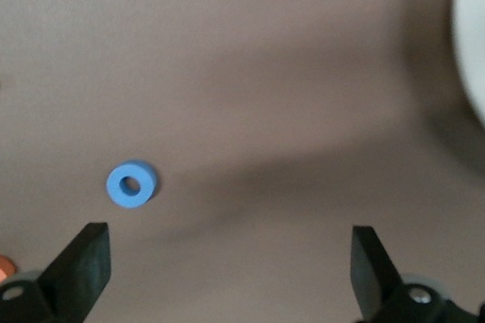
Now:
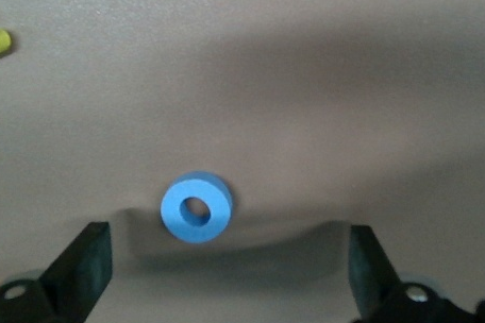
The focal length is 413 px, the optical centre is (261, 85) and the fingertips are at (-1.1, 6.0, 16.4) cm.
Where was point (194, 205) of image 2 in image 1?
[129, 181]
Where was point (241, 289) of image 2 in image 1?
[168, 237]
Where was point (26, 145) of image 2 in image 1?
[8, 154]
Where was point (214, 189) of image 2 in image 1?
[142, 170]
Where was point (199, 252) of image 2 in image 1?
[134, 213]
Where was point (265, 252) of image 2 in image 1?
[182, 209]
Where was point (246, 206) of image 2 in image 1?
[167, 180]
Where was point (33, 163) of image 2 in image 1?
[13, 166]
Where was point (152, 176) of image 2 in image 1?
[99, 165]
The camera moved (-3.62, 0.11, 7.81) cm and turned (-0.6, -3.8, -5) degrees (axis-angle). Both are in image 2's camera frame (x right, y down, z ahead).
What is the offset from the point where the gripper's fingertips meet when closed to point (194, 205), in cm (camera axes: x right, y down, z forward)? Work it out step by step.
Match in image 1: (129, 181)
Lens distortion: small
Without the rotation = (129, 181) rotated by (0.6, 3.8, 5) degrees = (151, 164)
Disparity in x = 151 - 194 = -43 px
Pixels from centre = 151 - 261 = -110 px
Depth = (focal length * move right - pixels from centre * move ahead) / disparity = (413 * (-3.62) - (-110) * 7.81) / (-43) = (-1495.06 - (-859.1)) / (-43) = -635.96 / (-43) = 14.8 cm
Right of the camera = (x - centre x) * depth / focal length = (194 - 261) * 14.8 / 413 = -2.4 cm
Down from the camera = (y - centre y) * depth / focal length = (205 - 85) * 14.8 / 413 = 4.3 cm
Offset = (right, down, depth) - fingertips = (-2.4, 4.3, 14.8) - (-1.1, 6.0, 16.4) = (-1.3, -1.7, -1.6) cm
Between the fingers? no
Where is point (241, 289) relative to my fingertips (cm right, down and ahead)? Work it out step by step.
Match in image 1: (168, 237)
Lens distortion: small
Without the rotation = (168, 237) rotated by (0.6, 3.8, 5) degrees = (184, 223)
Disparity in y = 223 - 289 = -66 px
Pixels from centre = 223 - 85 = 138 px
Depth = (focal length * move down - pixels from centre * move ahead) / disparity = (413 * 0.11 - 138 * 7.81) / (-66) = (45.43 - 1077.78) / (-66) = -1032.35 / (-66) = 15.6 cm
Right of the camera = (x - centre x) * depth / focal length = (241 - 261) * 15.6 / 413 = -0.8 cm
Down from the camera = (y - centre y) * depth / focal length = (289 - 85) * 15.6 / 413 = 7.7 cm
Offset = (right, down, depth) - fingertips = (-0.8, 7.7, 15.6) - (-1.1, 6.0, 16.4) = (0.3, 1.7, -0.8) cm
Between the fingers? maybe
